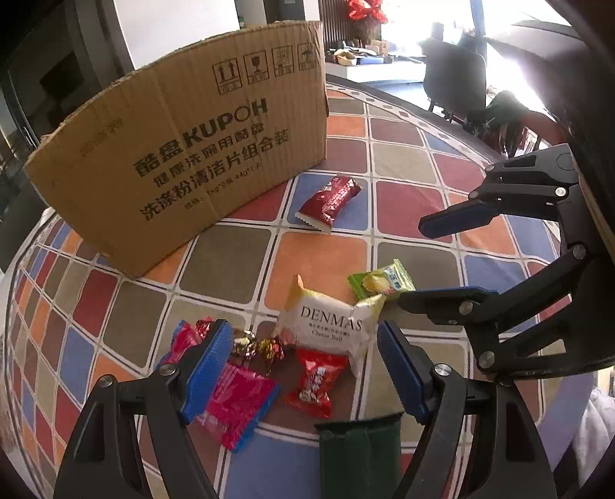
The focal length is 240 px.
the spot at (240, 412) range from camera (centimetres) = 11.3
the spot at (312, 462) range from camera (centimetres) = 10.3
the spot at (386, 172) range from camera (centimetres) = 22.1
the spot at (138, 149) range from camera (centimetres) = 10.9
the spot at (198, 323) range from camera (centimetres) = 14.3
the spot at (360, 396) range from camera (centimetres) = 12.3
